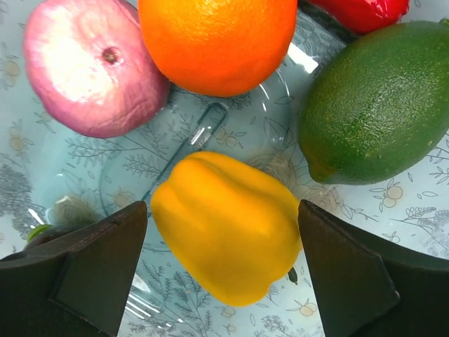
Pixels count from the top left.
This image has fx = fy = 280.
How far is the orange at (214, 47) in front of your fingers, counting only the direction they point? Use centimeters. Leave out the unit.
2.8
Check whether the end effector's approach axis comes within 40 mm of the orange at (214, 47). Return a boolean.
false
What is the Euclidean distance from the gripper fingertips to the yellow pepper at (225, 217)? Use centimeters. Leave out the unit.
1.2
